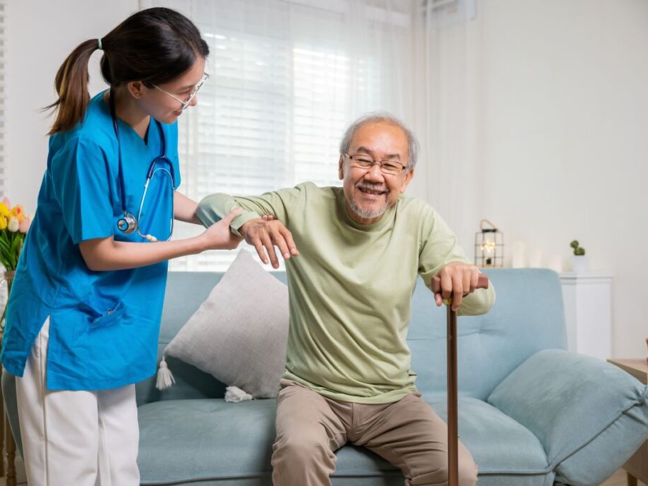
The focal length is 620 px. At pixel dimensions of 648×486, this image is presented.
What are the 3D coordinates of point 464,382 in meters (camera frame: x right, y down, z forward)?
(0.52, 0.52, 2.34)

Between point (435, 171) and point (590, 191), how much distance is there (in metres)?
0.94

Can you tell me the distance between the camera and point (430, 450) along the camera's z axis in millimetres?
1601

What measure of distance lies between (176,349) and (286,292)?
450 mm

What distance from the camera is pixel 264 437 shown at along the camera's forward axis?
1787 millimetres

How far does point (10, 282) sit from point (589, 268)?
9.32 ft

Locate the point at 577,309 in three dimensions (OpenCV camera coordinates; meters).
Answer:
(1.33, 0.35, 3.27)

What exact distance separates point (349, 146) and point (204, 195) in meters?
1.74

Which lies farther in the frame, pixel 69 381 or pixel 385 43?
pixel 385 43

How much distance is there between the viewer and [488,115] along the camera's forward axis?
3.97 meters

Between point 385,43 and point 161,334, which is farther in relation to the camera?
point 385,43

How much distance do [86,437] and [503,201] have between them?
10.4 ft

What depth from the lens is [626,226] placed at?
3.28 metres

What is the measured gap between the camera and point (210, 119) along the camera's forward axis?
3.40 meters

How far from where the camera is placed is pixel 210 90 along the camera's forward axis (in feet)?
11.2

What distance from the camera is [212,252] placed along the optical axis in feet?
11.4

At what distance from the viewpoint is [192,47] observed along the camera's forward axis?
4.19 ft

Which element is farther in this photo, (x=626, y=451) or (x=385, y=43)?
(x=385, y=43)

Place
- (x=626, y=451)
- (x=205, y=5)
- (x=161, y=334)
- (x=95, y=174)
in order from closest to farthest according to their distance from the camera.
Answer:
1. (x=95, y=174)
2. (x=626, y=451)
3. (x=161, y=334)
4. (x=205, y=5)

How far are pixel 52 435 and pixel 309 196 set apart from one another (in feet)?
3.18

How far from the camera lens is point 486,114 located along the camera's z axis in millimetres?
3974

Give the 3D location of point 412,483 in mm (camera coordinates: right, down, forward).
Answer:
(228, 621, 1611)

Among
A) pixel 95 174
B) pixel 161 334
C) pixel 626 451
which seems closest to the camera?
pixel 95 174
